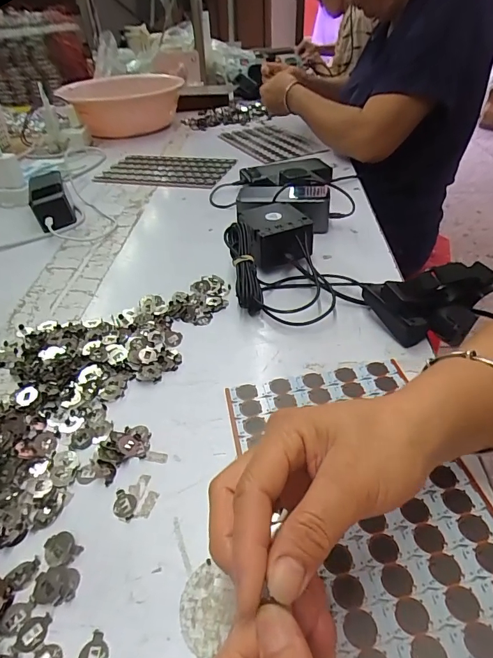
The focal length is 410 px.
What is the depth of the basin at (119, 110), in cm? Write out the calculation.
Edge pixels: (56, 95), (184, 81)
True size ≈ 35.6 cm
Size in the image = sqrt((184 - 56)^2 + (95 - 81)^2) = 129 px
Distance = focal length * true size / size in the image = 410 * 35.6 / 129 = 113.1 cm
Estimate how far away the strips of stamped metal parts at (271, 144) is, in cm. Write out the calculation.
Edge pixels: (219, 135), (323, 151)
True size ≈ 24.4 cm
Size in the image = sqrt((323 - 219)^2 + (151 - 135)^2) = 105 px
Distance = focal length * true size / size in the image = 410 * 24.4 / 105 = 95.3 cm
